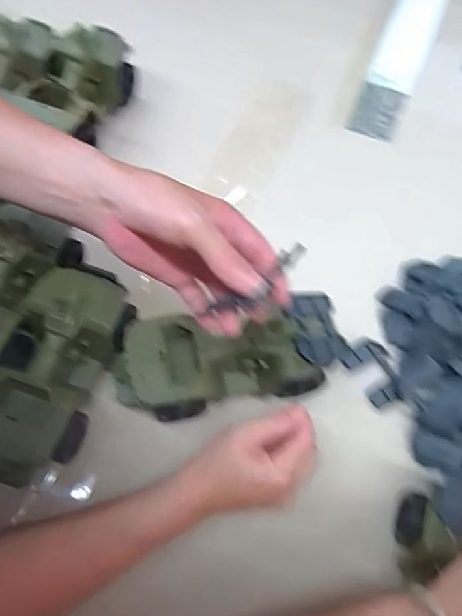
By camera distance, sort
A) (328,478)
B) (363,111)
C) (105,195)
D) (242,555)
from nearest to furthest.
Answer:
(105,195)
(242,555)
(328,478)
(363,111)

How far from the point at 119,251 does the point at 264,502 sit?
22.2cm

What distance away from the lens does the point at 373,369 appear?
1.480ft

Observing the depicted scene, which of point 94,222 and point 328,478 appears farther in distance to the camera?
point 328,478

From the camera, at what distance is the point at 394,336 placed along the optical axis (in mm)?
472

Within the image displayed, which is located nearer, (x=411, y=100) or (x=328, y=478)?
(x=328, y=478)

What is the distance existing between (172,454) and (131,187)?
0.236 metres

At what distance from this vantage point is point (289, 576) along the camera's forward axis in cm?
34.9

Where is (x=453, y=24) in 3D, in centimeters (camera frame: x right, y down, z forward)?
(44.3, -55.2, 100.9)

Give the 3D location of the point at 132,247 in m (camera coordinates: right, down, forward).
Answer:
(-0.066, -0.037, 0.306)

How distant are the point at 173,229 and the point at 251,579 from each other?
11.05 inches

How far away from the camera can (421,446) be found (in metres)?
0.409

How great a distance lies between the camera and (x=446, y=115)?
2.178ft

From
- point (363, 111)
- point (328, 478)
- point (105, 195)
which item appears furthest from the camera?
point (363, 111)

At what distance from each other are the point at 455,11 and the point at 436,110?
486 millimetres

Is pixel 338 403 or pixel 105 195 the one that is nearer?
pixel 105 195

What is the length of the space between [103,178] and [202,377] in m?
0.167

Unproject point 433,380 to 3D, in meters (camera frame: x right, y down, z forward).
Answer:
(0.193, 0.073, 0.438)

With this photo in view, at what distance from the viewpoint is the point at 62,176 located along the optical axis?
29.3 centimetres

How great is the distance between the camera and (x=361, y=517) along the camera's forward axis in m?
0.381

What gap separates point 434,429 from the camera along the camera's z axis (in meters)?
0.410

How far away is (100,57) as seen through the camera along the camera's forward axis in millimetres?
556

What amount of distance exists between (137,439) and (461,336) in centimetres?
32.9
